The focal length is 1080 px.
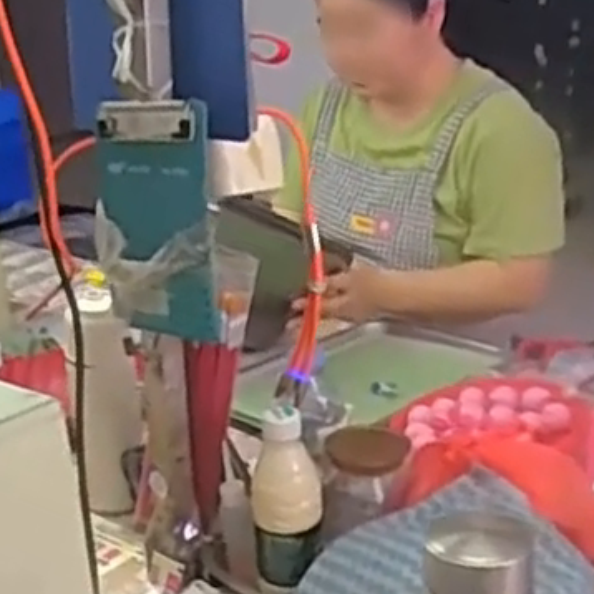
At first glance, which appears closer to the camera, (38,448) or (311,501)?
(38,448)

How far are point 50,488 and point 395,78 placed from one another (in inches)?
39.33

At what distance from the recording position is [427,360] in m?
1.402

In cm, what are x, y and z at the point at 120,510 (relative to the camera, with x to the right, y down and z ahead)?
(-18.7, 22.6, 113.3)

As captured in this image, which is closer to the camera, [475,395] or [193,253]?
[193,253]

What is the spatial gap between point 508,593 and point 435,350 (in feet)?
2.637

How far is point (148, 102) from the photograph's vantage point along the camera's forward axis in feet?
2.700

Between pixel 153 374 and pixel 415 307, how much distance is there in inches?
27.89

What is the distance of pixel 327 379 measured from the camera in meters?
1.354

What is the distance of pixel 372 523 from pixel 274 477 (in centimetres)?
9.1

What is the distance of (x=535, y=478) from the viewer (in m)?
0.943

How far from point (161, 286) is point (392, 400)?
0.545 m

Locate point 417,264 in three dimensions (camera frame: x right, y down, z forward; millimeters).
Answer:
(171, -46, 1576)

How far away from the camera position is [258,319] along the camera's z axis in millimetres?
1485

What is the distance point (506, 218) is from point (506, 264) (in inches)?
2.54

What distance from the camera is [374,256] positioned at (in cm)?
161.8

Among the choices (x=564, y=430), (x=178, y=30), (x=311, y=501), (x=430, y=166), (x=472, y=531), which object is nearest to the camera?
(x=472, y=531)

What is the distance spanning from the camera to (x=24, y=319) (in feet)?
5.544

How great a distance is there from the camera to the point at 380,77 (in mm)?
1526

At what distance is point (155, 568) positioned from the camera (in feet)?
3.141

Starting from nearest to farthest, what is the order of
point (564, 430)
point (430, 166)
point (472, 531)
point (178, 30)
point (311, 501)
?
point (472, 531) < point (178, 30) < point (311, 501) < point (564, 430) < point (430, 166)

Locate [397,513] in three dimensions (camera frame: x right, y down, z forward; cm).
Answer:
(8.4, 18.2, 91.6)

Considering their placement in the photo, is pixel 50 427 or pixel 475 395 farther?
pixel 475 395
